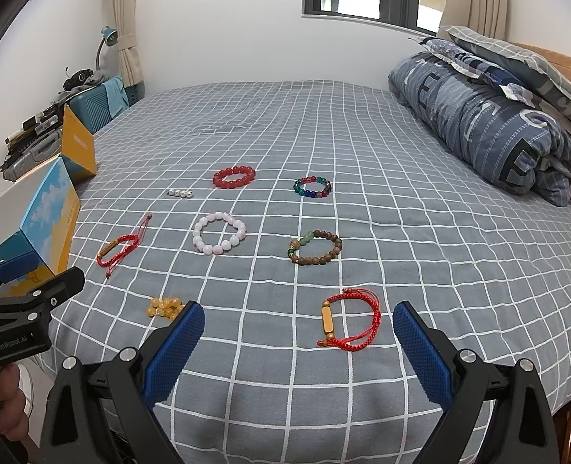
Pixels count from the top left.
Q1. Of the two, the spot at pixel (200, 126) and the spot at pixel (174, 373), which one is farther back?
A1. spot at pixel (200, 126)

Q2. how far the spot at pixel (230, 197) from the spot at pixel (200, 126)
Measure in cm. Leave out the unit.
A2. 49.7

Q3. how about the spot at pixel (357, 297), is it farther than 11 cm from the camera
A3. yes

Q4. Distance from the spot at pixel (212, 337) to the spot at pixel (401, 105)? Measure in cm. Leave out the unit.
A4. 112.8

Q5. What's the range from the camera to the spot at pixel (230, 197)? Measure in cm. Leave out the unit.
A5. 37.4

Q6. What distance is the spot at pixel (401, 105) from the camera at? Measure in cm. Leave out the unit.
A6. 89.1

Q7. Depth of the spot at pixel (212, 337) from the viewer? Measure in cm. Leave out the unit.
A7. 20.1

